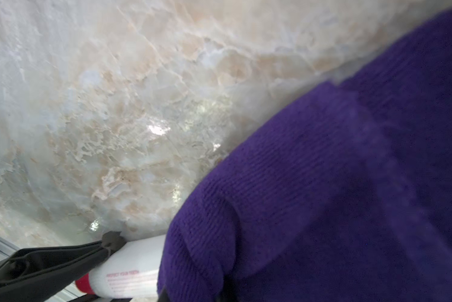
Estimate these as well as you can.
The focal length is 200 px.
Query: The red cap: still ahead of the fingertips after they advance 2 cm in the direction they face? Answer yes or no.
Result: yes
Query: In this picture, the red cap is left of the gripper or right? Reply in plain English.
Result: I'm going with left.
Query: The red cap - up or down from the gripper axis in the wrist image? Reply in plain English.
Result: That's a move down.
